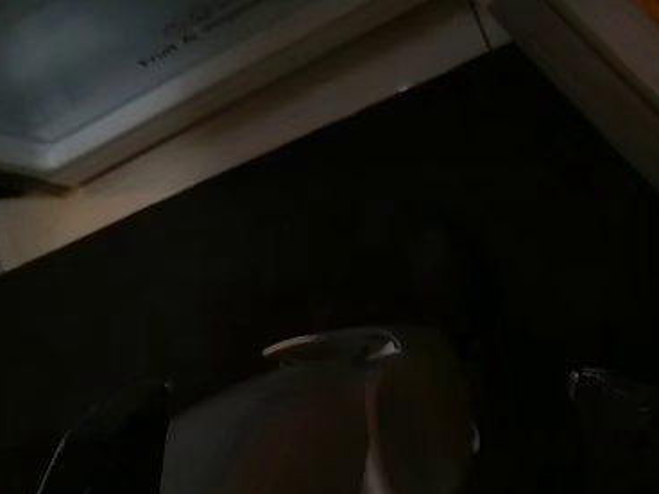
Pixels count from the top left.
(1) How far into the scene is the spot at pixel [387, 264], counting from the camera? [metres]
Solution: 0.707 m
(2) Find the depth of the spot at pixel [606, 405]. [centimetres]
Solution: 10.0 cm
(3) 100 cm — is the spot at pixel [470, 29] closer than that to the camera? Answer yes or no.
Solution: yes
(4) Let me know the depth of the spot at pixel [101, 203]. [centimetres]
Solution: 79.6 cm
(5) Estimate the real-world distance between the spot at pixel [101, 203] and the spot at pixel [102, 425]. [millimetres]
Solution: 747 mm
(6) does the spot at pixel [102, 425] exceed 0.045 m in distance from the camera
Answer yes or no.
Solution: yes
